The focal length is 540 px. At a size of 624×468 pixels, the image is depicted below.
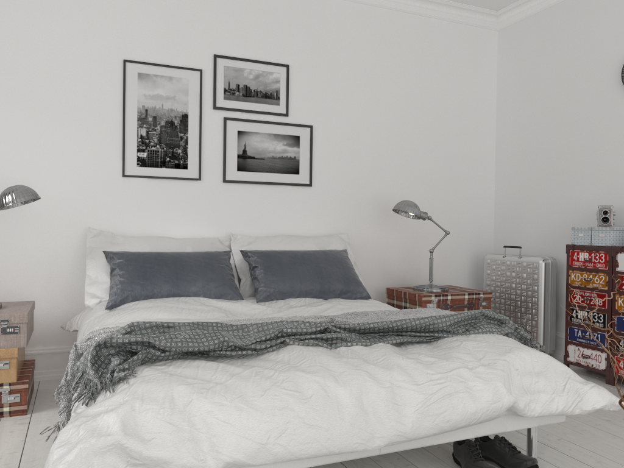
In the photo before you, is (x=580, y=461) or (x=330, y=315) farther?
(x=330, y=315)

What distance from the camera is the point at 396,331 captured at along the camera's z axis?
2494 millimetres

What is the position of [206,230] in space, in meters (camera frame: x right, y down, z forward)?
(-0.78, -0.02, 3.99)

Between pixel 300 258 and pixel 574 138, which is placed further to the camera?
pixel 574 138

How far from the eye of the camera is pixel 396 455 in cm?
247

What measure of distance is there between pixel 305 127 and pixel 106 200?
1602mm

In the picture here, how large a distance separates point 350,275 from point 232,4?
2.20 m

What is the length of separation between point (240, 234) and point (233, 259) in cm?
19

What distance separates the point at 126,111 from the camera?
375 centimetres

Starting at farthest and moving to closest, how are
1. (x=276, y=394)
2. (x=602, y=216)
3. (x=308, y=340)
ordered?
(x=602, y=216) → (x=308, y=340) → (x=276, y=394)

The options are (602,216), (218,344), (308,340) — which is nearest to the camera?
(218,344)

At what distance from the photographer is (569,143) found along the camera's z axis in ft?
14.1

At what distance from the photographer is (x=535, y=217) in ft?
15.1

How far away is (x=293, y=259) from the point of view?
3691 millimetres

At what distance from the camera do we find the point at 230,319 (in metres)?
2.84

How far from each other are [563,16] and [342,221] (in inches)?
95.7

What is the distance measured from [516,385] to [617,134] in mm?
2592

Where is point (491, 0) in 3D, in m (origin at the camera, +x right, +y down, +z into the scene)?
(1.56, -2.03, 4.71)

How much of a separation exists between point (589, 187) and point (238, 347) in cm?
320

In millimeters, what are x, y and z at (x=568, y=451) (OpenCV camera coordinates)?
(1205, 1022, 2541)

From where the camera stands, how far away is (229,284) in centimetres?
339

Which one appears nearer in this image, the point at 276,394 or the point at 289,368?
the point at 276,394

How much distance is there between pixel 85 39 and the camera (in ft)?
12.0
